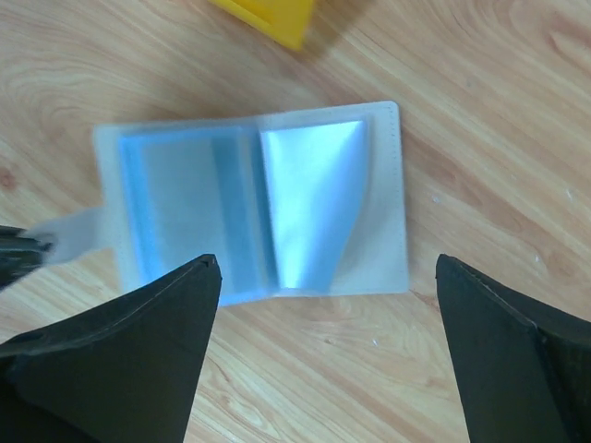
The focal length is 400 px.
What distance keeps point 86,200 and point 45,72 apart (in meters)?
0.074

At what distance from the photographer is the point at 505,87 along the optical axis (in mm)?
204

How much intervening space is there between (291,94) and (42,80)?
0.140m

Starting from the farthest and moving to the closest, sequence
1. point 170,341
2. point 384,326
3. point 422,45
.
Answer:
1. point 384,326
2. point 422,45
3. point 170,341

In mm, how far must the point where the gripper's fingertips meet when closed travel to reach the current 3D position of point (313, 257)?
78

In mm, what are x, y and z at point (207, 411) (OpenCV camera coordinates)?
(-55, 120, 255)

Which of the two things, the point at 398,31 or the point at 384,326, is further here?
the point at 384,326

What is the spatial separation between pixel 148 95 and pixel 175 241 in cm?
8.4

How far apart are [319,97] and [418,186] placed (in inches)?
2.92

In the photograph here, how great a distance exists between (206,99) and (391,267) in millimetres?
142

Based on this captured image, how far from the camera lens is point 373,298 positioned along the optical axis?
232mm

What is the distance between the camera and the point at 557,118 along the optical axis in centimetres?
20.4

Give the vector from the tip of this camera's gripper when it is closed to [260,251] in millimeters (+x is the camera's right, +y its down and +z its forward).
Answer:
(-26, 0, 75)

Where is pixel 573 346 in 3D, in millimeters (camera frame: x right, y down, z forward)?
(47, 21, 63)

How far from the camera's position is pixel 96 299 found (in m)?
0.250

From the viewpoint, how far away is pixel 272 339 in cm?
24.3

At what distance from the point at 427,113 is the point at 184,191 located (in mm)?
137

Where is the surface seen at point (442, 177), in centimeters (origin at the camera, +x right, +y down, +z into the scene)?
(8.3, -2.5, 21.6)

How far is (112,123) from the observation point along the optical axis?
23.2 centimetres

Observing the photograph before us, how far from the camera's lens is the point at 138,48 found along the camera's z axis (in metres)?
0.224

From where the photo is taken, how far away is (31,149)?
240mm

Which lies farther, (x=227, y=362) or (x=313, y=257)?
(x=227, y=362)

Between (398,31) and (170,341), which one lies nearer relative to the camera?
(170,341)

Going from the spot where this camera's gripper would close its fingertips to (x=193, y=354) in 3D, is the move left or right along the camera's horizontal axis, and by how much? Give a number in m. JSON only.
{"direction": "left", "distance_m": 0.037}

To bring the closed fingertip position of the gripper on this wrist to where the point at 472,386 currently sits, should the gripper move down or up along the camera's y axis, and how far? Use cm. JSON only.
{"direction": "down", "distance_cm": 3.0}

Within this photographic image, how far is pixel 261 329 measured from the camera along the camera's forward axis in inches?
9.54

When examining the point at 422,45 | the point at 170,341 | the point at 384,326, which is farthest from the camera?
the point at 384,326
